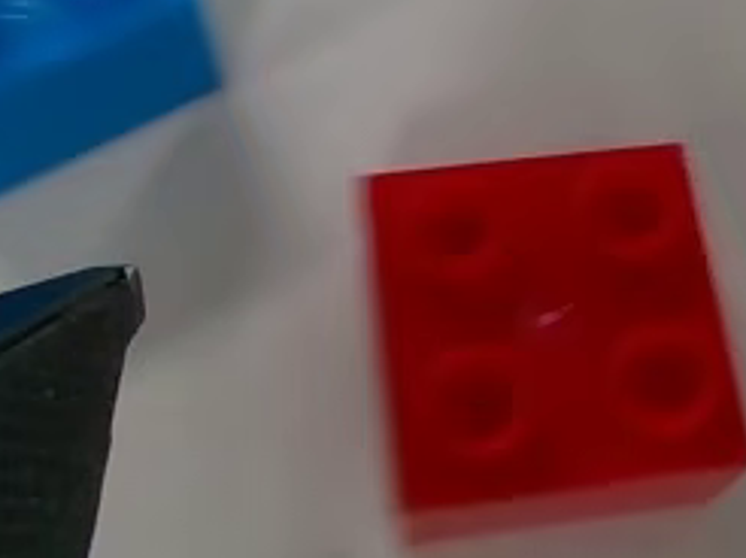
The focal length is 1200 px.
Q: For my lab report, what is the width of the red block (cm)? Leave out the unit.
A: 3.2
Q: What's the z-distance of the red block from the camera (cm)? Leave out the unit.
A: 11.2
